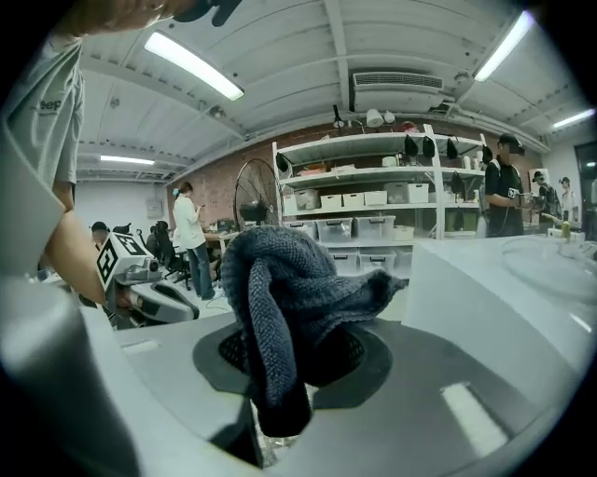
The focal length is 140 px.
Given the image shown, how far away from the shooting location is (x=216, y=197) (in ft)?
9.654

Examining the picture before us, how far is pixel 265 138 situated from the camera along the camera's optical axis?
2301mm

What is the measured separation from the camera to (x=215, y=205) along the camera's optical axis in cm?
299.3

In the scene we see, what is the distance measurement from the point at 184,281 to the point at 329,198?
2.739 metres

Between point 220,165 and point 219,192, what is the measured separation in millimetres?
630

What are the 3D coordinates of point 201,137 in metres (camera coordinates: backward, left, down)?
(-2.239, 1.999, -2.057)

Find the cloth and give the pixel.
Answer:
[281, 290]

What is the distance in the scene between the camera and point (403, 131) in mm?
1244

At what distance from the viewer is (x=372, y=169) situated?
138.2 centimetres

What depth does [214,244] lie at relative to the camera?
2.699 meters

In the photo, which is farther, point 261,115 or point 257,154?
point 257,154

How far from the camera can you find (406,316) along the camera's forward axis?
0.753 feet

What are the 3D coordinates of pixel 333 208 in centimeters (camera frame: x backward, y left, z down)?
(-160.5, -42.8, -32.5)

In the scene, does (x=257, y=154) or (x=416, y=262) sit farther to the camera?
(x=257, y=154)

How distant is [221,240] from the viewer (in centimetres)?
228.2

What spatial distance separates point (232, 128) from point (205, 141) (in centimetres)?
92.2

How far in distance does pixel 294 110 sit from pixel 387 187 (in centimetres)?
202.9
